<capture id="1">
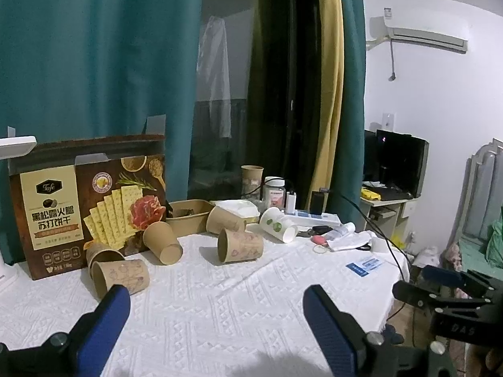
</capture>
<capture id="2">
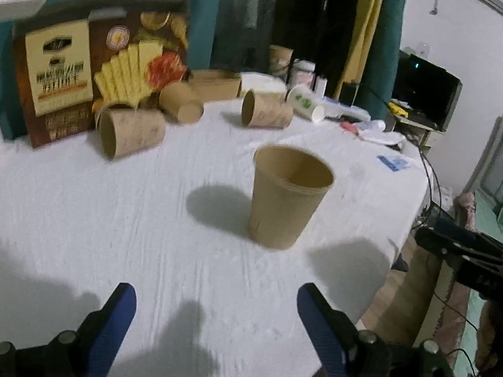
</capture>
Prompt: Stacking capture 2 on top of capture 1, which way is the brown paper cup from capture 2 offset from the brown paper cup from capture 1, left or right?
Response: right

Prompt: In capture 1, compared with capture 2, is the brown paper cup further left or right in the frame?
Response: left

